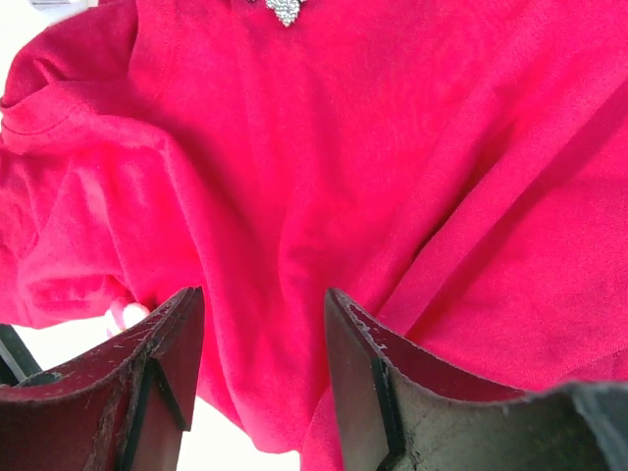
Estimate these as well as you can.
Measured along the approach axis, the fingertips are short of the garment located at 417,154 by 3 inches.
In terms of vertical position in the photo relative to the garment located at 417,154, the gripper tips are further down.
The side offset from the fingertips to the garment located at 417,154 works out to 3 inches to the right.
